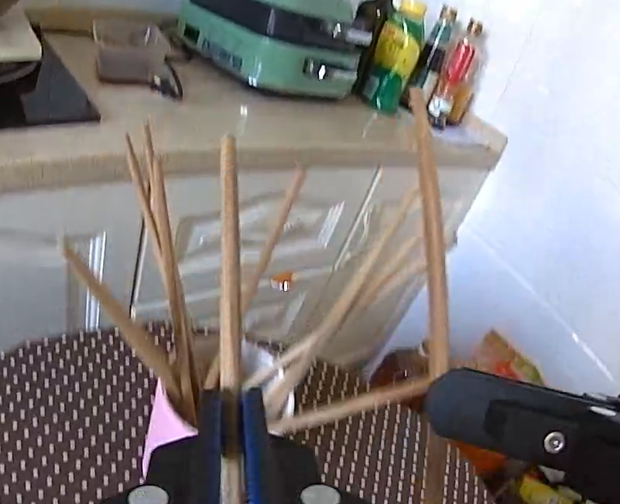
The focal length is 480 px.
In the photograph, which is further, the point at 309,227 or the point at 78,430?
the point at 309,227

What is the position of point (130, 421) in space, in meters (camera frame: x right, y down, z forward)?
(-0.135, 0.131, 0.330)

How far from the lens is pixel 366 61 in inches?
35.98

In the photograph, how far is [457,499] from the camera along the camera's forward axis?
378 millimetres

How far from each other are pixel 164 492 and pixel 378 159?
2.372 ft

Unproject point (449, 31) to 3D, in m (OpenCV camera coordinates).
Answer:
(0.314, -0.470, 0.919)

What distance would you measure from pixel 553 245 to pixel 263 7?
0.759 m

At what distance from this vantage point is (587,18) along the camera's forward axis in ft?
2.615

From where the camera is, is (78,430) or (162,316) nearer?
(78,430)

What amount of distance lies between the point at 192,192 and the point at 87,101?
0.180 meters

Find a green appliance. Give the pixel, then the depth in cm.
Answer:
(276, 37), 68.6 cm

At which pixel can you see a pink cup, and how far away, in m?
[163,425], 0.250 m

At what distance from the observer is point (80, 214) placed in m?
0.491

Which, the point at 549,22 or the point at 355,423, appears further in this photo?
the point at 549,22

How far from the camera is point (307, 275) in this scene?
2.827 feet

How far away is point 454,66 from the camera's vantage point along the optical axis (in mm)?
951

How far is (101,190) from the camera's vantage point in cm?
48.6

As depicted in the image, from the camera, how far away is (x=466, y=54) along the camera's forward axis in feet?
3.080

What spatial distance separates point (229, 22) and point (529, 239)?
2.519 feet
